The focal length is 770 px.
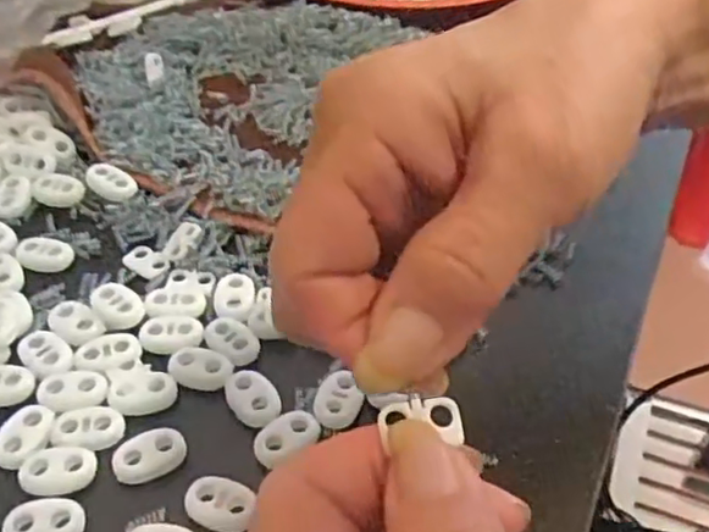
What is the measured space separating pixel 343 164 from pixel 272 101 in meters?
0.238

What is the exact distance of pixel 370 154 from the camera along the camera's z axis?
0.170 meters

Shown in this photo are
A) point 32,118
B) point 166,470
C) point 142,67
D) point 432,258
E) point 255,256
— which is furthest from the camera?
point 142,67

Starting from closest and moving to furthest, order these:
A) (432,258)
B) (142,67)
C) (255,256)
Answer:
(432,258) < (255,256) < (142,67)

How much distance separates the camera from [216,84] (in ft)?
1.348

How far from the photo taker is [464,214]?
163 mm

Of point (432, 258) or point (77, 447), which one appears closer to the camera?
point (432, 258)

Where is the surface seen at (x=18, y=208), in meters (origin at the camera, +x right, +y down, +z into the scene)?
(-0.145, -0.025, 0.337)

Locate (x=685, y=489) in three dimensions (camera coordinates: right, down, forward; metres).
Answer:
(0.319, 0.216, 0.733)

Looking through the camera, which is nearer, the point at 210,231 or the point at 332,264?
the point at 332,264

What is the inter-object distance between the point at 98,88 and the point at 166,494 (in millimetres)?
233

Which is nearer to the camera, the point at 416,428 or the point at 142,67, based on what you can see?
the point at 416,428

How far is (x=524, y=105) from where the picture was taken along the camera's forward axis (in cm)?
16.8

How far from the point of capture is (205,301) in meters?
0.293

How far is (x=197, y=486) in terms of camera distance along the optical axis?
232 millimetres

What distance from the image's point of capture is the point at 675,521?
699mm

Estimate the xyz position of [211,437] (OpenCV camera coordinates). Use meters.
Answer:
(-0.047, 0.056, 0.253)

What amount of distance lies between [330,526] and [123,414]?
0.128 metres

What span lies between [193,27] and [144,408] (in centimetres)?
26.3

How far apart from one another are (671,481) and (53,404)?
0.663 meters

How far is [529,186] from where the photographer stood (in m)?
0.163

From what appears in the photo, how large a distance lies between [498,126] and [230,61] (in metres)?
0.290

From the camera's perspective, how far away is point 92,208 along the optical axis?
33.5cm
